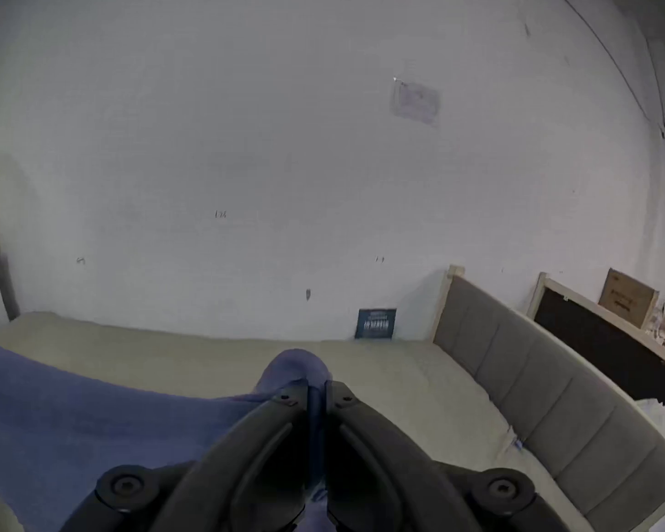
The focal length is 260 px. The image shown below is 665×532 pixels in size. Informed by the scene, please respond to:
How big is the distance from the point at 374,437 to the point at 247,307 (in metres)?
0.962

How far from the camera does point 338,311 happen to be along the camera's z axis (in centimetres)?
105.2

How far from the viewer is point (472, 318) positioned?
88.3 centimetres

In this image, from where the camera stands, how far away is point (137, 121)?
0.651 metres

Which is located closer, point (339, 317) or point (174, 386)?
point (174, 386)

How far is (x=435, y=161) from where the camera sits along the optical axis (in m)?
0.936

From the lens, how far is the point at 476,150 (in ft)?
3.137

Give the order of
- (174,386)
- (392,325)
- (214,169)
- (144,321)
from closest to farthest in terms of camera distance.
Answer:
1. (174,386)
2. (214,169)
3. (144,321)
4. (392,325)

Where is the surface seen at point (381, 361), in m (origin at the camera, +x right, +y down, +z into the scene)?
(0.187, 0.357, 0.930)

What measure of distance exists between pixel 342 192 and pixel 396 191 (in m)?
0.209

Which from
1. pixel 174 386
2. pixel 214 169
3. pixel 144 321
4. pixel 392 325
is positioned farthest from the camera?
pixel 392 325

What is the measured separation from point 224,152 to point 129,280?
2.024 feet

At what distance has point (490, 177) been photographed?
39.74 inches

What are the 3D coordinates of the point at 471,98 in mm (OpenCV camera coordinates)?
(605, -722, 873)

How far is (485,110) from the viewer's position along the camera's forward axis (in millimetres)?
903

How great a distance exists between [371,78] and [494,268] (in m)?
1.049

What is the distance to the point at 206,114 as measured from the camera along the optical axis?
712mm

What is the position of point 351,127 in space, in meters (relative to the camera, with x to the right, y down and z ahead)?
(0.070, -0.487, 0.834)

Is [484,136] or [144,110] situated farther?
[484,136]

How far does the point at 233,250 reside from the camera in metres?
0.883

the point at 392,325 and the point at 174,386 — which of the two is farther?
the point at 392,325

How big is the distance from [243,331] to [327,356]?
1.151ft

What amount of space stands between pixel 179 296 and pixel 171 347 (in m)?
0.198
